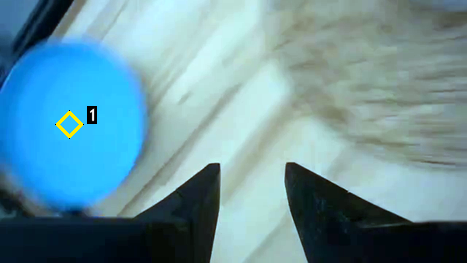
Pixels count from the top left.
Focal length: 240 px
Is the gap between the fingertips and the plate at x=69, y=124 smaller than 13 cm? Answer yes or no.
No
